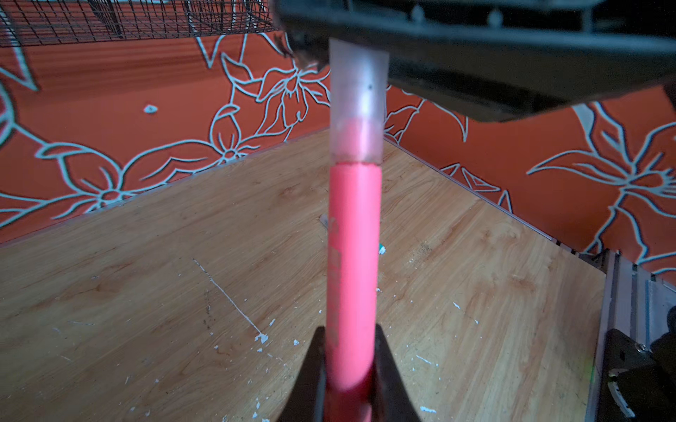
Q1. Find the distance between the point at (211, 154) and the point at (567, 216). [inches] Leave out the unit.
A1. 33.0

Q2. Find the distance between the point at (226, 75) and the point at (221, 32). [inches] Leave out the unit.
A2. 7.0

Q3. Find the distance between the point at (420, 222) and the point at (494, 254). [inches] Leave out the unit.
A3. 5.8

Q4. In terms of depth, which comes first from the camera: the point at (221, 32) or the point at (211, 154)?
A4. point at (221, 32)

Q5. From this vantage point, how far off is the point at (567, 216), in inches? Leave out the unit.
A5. 21.6

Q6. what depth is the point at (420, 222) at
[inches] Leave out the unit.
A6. 19.8

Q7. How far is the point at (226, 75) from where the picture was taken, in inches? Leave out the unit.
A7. 19.3

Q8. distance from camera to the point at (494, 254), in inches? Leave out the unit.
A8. 18.4

